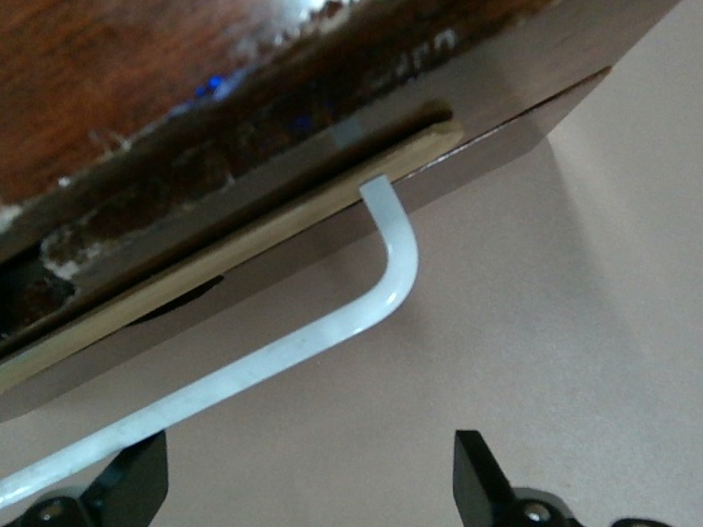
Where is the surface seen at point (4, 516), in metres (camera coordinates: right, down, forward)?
(-0.209, 0.152, 0.285)

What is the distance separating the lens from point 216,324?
11.05 inches

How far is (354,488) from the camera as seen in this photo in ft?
0.882

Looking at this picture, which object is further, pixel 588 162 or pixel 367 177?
pixel 588 162

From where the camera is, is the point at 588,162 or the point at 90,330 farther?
the point at 588,162

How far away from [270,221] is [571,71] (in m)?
0.084

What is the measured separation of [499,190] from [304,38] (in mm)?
220

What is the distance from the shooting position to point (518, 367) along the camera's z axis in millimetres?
261

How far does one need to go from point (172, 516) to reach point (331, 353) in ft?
0.448

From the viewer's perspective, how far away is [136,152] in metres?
0.065

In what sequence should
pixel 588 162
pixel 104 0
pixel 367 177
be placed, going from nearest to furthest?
pixel 104 0, pixel 367 177, pixel 588 162

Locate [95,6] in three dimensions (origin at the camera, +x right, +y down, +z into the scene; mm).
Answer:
(-34, -34, 63)

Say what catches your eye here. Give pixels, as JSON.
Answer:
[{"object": "white bar handle", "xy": [313, 343]}]

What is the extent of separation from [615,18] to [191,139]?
0.084 metres

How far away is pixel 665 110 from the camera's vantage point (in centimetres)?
25.5

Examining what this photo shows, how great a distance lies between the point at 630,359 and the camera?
25.4 cm

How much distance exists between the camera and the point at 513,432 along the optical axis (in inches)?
10.23

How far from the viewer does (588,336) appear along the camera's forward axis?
257 millimetres
